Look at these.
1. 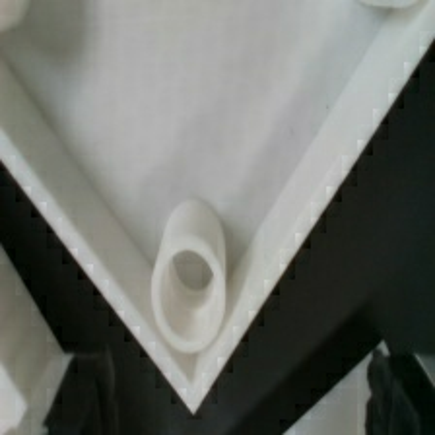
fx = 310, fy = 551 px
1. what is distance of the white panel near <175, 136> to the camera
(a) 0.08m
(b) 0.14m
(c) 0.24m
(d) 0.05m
(b) 0.14m
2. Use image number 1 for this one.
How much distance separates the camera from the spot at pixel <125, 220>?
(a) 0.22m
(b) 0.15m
(b) 0.15m
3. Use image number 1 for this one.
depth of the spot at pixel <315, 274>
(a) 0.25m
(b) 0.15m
(b) 0.15m
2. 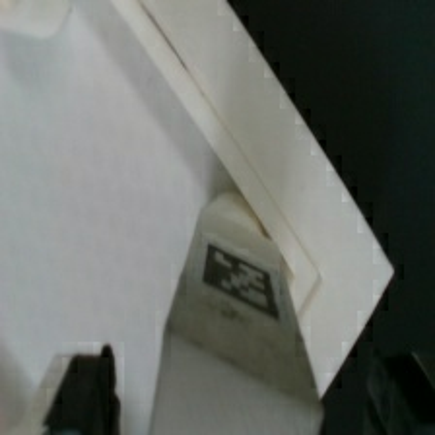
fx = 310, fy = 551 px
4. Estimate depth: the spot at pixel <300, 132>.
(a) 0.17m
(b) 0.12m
(b) 0.12m
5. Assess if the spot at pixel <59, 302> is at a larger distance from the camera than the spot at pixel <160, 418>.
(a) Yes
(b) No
(a) Yes
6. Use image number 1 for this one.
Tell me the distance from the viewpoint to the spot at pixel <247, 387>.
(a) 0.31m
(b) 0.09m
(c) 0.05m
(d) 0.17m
(d) 0.17m
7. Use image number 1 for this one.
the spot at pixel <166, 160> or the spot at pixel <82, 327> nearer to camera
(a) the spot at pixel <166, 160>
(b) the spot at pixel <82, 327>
(a) the spot at pixel <166, 160>
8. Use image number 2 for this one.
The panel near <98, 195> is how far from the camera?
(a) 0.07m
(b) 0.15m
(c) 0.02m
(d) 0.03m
(b) 0.15m
